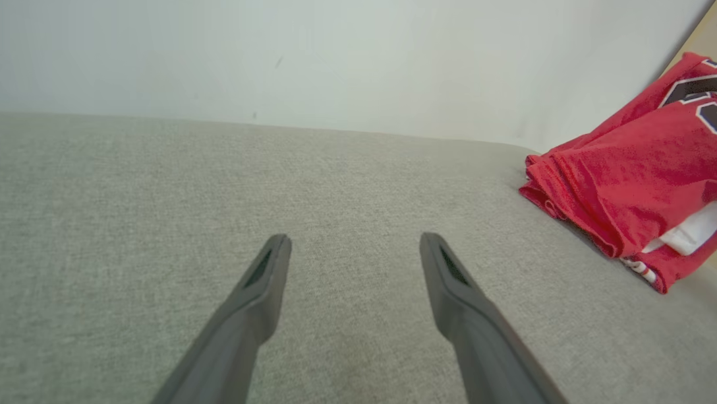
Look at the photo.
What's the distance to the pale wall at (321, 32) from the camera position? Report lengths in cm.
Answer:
51.7 cm
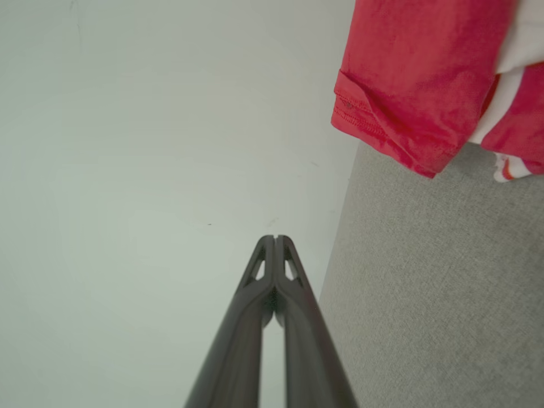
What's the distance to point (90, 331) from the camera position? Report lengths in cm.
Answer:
51.0 cm
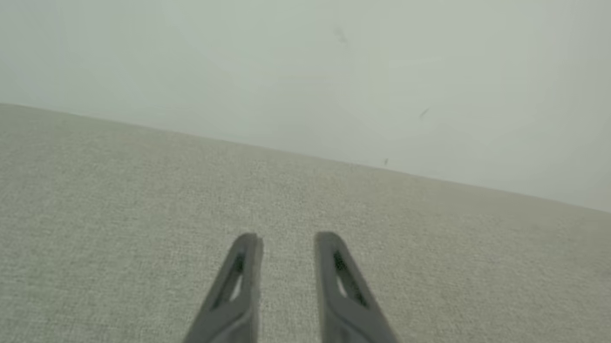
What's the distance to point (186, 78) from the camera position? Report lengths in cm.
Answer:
63.8 cm
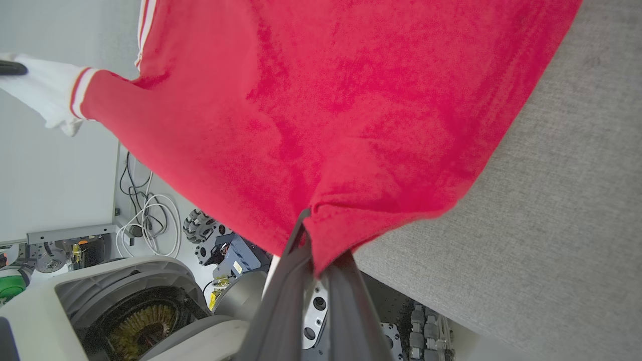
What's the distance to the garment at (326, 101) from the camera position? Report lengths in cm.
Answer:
15.3 cm
